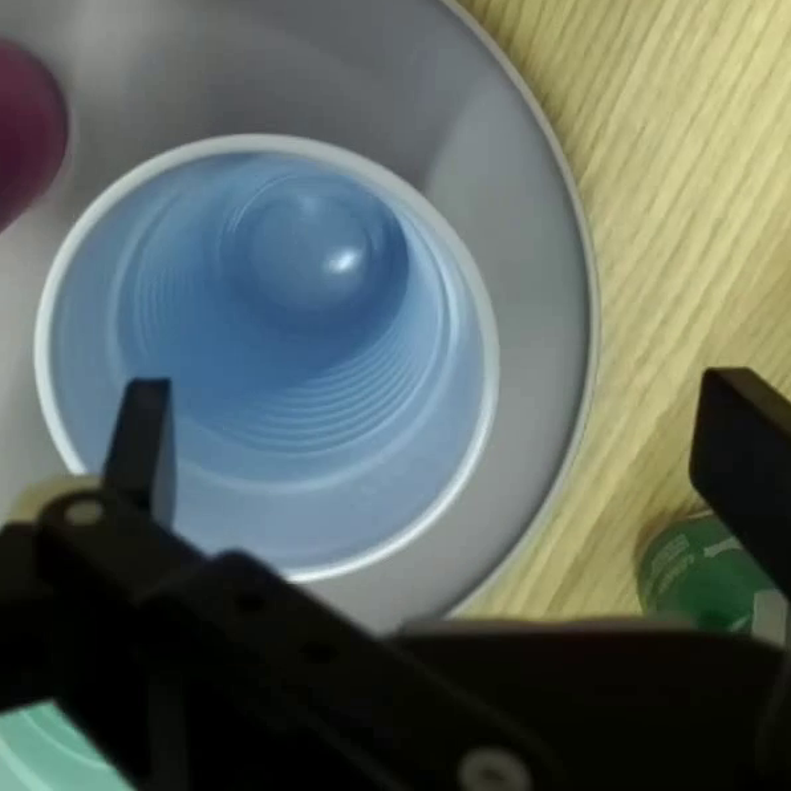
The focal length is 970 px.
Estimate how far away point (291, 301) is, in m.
0.310
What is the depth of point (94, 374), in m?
0.213
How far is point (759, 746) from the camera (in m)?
0.074
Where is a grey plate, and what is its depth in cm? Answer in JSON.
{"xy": [218, 16], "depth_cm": 29.2}
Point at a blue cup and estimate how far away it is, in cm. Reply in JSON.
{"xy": [264, 278], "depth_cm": 30.9}
